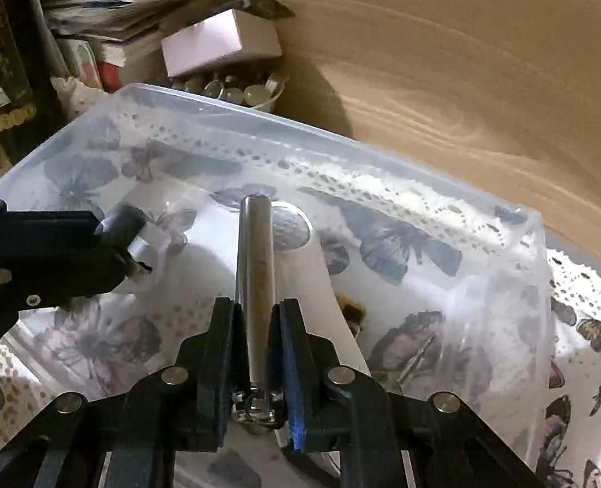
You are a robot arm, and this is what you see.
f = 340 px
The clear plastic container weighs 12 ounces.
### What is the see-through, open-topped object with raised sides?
It is a clear plastic bin.

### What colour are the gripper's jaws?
The gripper's jaws are black.

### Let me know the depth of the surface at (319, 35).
~24.7 cm

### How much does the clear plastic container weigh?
12 ounces

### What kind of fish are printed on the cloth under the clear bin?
They're butterflies, not fish.

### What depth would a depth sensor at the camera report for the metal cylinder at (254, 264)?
~12.8 cm

